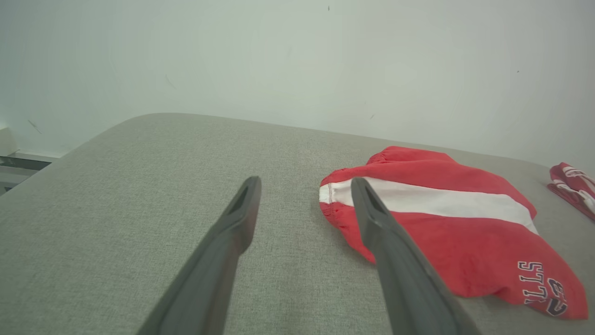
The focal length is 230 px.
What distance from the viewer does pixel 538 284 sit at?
192 millimetres

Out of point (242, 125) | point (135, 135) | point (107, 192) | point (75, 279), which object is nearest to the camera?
point (75, 279)

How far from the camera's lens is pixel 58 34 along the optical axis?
0.544 meters

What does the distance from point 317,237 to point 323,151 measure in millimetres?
186

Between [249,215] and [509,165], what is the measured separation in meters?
0.616

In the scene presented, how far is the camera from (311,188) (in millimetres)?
295

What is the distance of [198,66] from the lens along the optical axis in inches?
23.84

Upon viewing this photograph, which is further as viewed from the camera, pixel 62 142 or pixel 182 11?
pixel 62 142

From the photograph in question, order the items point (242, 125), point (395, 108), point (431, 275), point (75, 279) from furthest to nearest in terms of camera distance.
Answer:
point (395, 108) > point (242, 125) > point (75, 279) > point (431, 275)

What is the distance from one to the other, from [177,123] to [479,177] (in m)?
0.496

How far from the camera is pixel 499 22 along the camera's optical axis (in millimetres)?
560

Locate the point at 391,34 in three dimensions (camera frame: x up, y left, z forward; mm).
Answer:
(370, -239, 576)

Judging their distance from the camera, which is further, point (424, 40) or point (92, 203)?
point (424, 40)

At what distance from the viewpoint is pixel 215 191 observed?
0.270 metres

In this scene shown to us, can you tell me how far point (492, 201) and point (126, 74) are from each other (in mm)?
855

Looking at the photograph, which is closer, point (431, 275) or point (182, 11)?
point (431, 275)

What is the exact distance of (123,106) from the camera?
0.654m

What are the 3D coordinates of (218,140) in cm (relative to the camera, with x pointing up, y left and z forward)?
(6.0, 13.7, 37.7)

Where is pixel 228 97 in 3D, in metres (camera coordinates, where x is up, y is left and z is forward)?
(0.230, 0.209, 0.650)

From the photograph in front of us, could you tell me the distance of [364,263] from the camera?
22.0 centimetres

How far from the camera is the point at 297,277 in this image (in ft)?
0.658

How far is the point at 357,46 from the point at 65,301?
2.301 feet

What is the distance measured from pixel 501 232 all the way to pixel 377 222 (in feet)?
0.764
